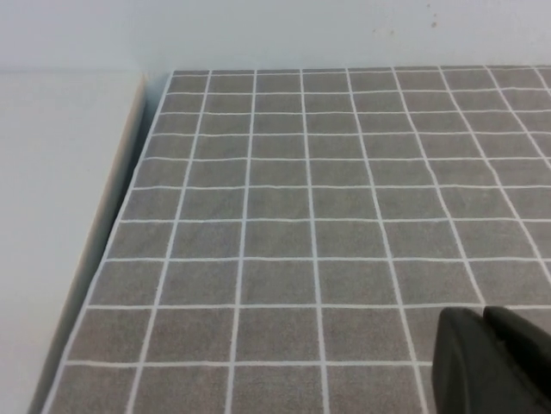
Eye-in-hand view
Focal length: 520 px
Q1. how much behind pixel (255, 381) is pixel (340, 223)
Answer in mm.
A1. 99

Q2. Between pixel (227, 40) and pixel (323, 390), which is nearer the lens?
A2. pixel (323, 390)

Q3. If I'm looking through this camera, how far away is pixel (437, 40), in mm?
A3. 568

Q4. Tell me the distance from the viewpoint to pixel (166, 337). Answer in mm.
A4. 302

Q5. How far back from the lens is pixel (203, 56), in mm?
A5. 572

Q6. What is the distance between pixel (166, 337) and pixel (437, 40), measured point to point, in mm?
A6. 443

